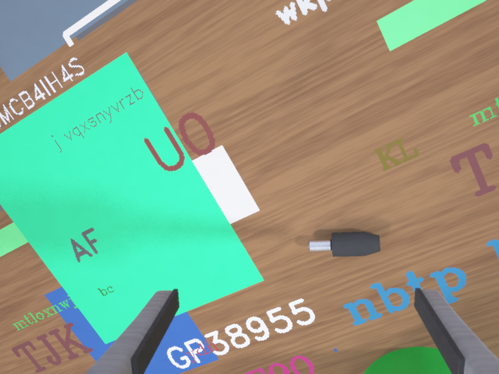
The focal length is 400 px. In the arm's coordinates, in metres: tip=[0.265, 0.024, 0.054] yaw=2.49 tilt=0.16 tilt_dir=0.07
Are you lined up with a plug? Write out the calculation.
Plug: pixel (348, 244)
Spot straight below the gripper: (310, 220)
Error right in the image ≈ 0.018 m
Error up in the image ≈ -0.007 m
Image right, in the arm's axes = (cos(yaw), sin(yaw)) = (cos(2.49), sin(2.49)) = (-0.795, 0.606)
Image up, in the arm's axes = (-sin(yaw), cos(yaw)) = (-0.606, -0.795)
Move = error right × image right + error up × image up = 0.018 × (-0.795, 0.606) + (-0.007) × (-0.606, -0.795) = (-0.010, 0.016) m
New position = tip + move = (0.265, 0.024) + (-0.010, 0.016) = (0.255, 0.040) m
Length of the move = √((-0.010)² + 0.016²) = 0.019 m
Lined up (within 0.02 m)? 0.019 < 0.02, so yes
